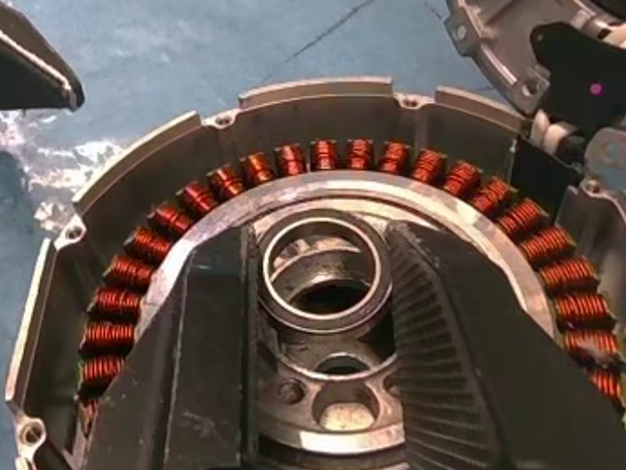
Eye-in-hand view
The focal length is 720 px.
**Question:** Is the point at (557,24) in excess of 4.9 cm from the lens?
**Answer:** yes

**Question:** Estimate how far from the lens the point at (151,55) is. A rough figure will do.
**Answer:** 20 cm

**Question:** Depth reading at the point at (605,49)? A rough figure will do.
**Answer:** 11 cm

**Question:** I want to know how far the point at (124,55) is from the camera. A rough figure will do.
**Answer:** 20 cm

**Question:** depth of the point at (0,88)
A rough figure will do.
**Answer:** 14 cm

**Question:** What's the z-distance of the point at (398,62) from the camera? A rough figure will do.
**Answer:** 19 cm

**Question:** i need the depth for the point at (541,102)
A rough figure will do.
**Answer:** 12 cm

